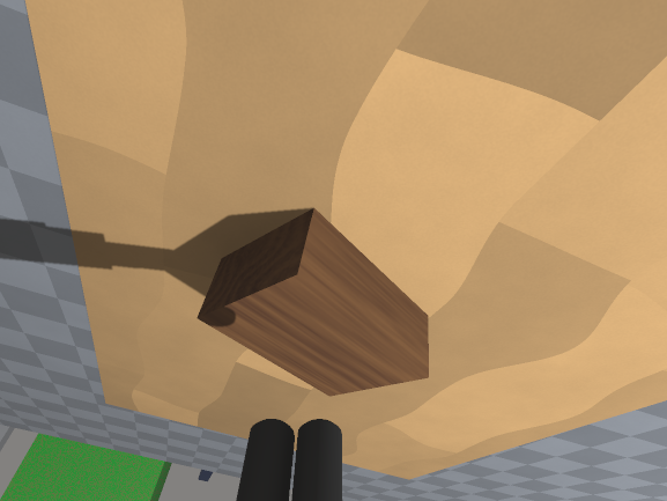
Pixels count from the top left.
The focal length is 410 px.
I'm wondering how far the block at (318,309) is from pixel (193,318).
~3.8 in
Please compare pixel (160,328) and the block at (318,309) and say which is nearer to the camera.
the block at (318,309)
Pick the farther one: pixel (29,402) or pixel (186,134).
pixel (29,402)
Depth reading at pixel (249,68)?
~3.9 in
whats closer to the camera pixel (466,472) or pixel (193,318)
pixel (193,318)
